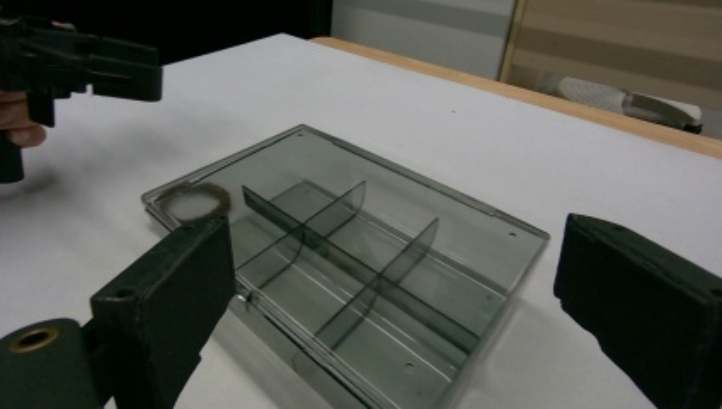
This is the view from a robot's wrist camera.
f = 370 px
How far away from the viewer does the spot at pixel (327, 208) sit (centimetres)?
approx. 23.8 cm
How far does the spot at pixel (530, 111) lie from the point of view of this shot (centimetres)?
approx. 40.5 cm
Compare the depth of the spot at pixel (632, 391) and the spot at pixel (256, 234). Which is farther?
the spot at pixel (256, 234)
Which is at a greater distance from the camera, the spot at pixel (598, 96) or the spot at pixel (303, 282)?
the spot at pixel (598, 96)
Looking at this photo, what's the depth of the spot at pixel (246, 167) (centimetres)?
approx. 24.9 cm
